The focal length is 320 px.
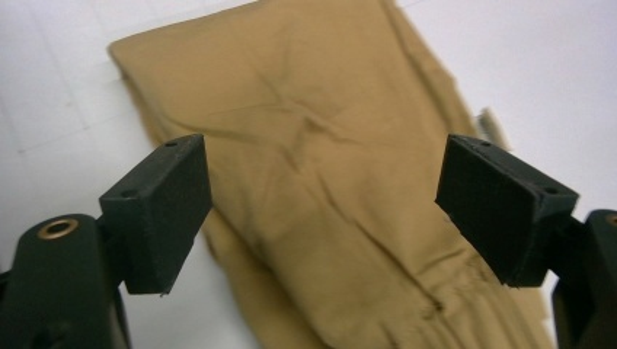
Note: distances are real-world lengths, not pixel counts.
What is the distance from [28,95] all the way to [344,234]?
0.175m

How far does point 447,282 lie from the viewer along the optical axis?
5.05 inches

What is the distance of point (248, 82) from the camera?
14.9 centimetres

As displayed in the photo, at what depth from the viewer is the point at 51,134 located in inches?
6.18

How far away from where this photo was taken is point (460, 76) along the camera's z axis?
0.713 ft

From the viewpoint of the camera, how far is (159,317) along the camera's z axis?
5.43 inches

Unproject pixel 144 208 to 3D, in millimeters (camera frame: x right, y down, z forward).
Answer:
(-35, 7, 67)

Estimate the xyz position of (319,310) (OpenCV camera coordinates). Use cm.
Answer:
(0.4, 5.2, 12.1)

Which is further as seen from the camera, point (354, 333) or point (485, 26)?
point (485, 26)

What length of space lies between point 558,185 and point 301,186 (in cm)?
9.2

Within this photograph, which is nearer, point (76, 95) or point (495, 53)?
point (76, 95)

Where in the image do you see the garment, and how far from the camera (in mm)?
(320, 146), 155 mm

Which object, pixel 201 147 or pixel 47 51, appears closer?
pixel 201 147

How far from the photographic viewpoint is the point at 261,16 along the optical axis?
17.1 cm

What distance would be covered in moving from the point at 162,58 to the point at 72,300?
126mm

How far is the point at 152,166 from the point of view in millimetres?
80

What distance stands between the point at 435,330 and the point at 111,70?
20.5 centimetres

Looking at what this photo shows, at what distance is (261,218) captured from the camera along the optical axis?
127 millimetres
